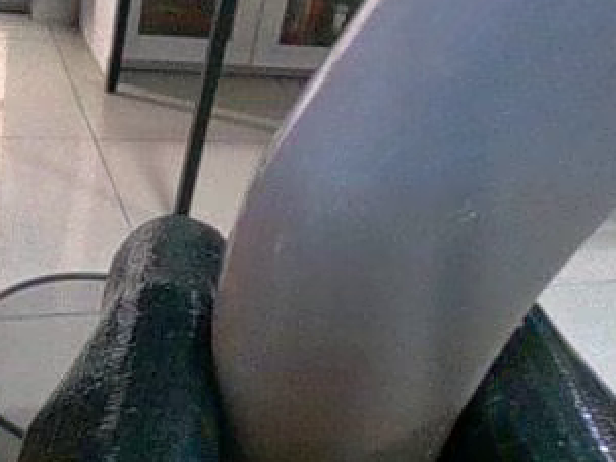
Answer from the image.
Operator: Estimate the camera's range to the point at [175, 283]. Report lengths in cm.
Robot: 7.0
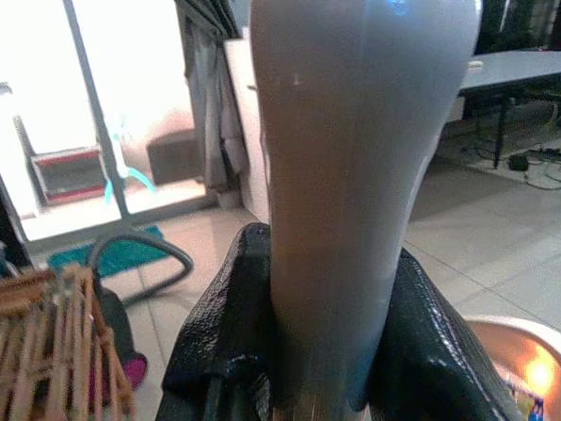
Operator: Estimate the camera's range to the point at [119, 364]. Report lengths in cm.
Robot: 93.4
